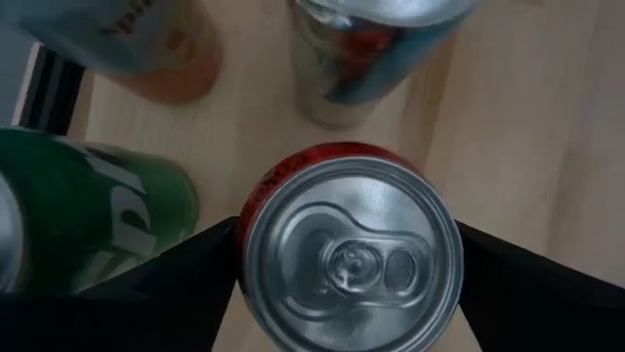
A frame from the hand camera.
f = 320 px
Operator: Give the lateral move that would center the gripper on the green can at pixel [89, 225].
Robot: The lateral move that lines the hand up with the green can at pixel [89, 225] is 75 mm left.
